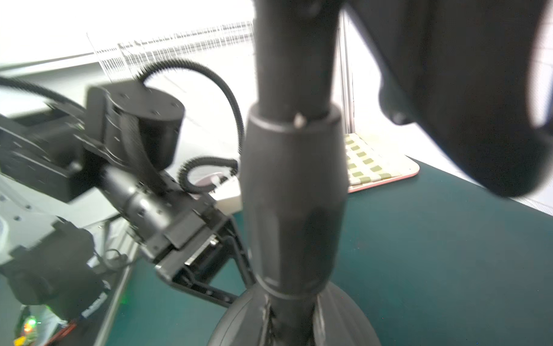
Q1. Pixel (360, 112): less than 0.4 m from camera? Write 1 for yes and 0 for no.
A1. 0

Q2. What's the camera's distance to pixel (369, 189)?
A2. 0.499 m

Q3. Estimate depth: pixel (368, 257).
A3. 0.349 m

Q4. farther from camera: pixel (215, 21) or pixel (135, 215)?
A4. pixel (215, 21)

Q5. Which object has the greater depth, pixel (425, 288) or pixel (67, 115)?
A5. pixel (425, 288)

